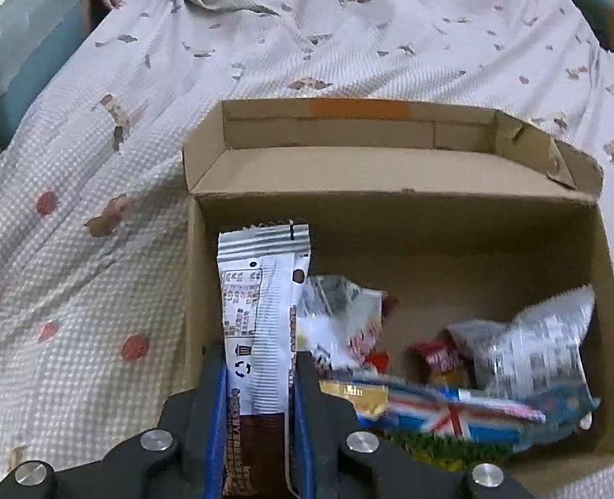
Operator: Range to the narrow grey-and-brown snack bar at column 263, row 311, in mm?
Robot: 114mm
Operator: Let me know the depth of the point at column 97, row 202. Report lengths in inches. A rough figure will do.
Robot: 14in
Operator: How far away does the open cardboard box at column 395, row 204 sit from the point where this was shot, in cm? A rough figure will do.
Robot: 25cm
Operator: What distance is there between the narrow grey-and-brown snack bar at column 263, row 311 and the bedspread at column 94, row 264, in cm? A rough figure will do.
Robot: 30cm
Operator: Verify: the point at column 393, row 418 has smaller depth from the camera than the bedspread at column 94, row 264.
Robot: yes
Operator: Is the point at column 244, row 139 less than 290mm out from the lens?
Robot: no
